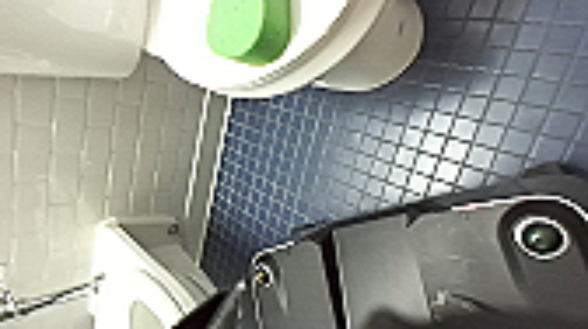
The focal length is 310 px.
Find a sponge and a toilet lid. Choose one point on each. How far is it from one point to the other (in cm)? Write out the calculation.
Sponge: at (246, 26), depth ≈ 40.3 cm
Toilet lid: at (176, 43), depth ≈ 60.7 cm
Difference across the image ≈ 17.5 cm
Depth difference = 60.7 - 40.3 = 20.4 cm
Straight-line distance = sqrt(difference across the image^2 + depth difference^2) = sqrt(17.5^2 + 20.4^2) = 26.9 cm
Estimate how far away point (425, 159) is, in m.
0.755
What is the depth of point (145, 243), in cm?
113.1
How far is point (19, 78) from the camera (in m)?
0.729
